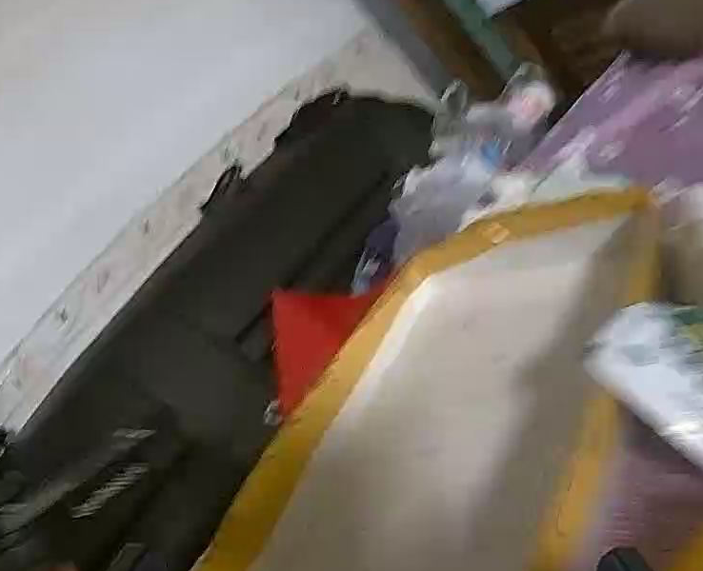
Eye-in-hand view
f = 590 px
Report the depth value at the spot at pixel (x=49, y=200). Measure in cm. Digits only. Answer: 125.4
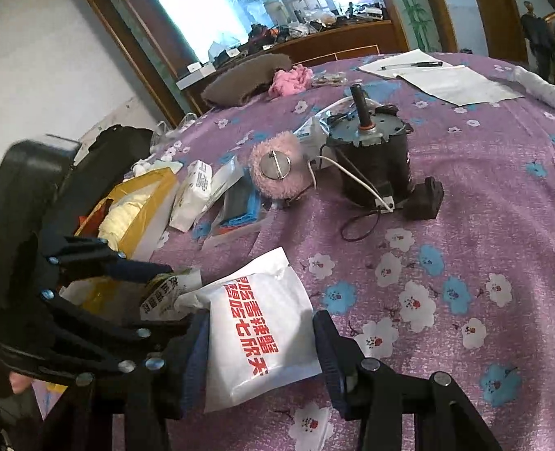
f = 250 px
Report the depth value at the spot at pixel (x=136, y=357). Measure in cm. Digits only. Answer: 9.8
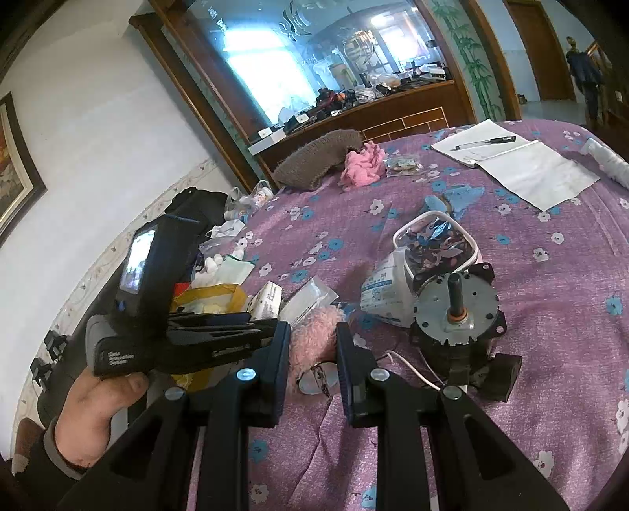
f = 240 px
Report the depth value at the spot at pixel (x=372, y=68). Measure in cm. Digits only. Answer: 90.6
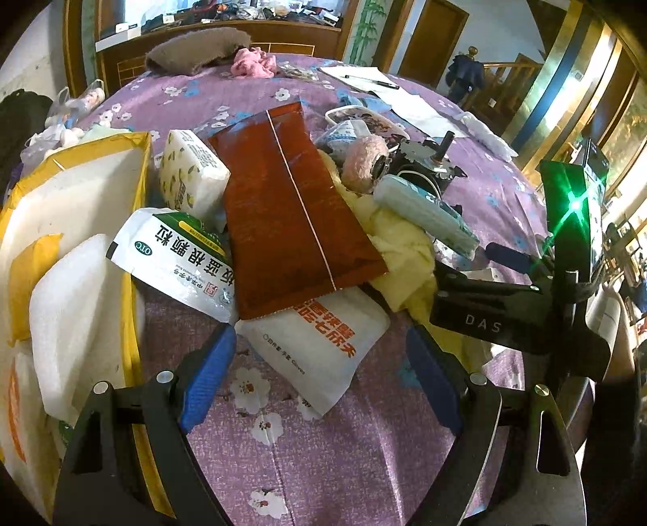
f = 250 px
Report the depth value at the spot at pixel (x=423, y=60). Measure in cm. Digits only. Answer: 289.4
